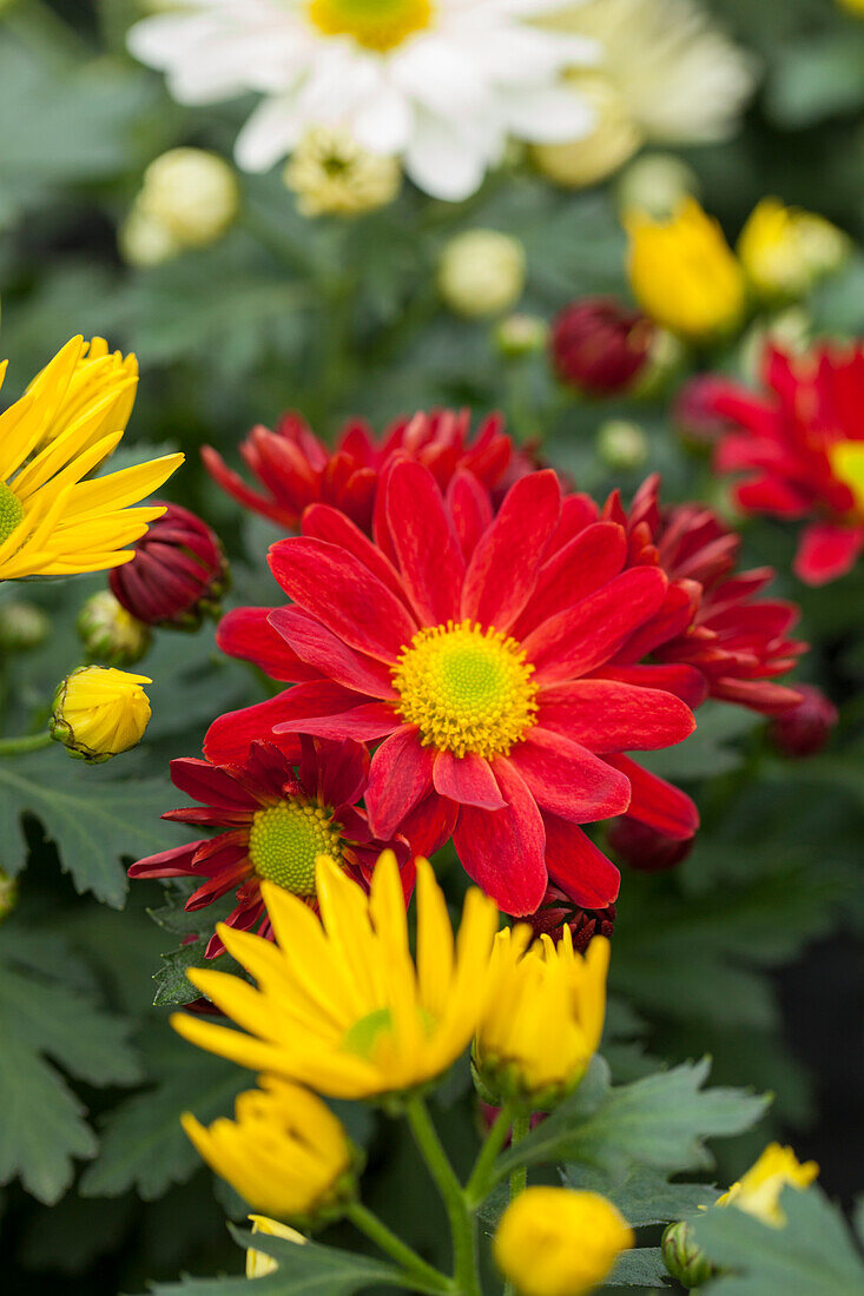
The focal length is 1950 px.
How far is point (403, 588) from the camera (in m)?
0.242
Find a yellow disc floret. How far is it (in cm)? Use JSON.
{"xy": [466, 689], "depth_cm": 23.5}
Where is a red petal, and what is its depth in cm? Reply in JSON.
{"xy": [512, 553], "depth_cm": 24.1}
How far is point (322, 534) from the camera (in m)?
0.235
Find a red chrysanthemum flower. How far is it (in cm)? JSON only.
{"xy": [469, 672], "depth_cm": 23.7}
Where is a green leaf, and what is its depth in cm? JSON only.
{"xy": [639, 1123], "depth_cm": 20.1}
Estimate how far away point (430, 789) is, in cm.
23.0
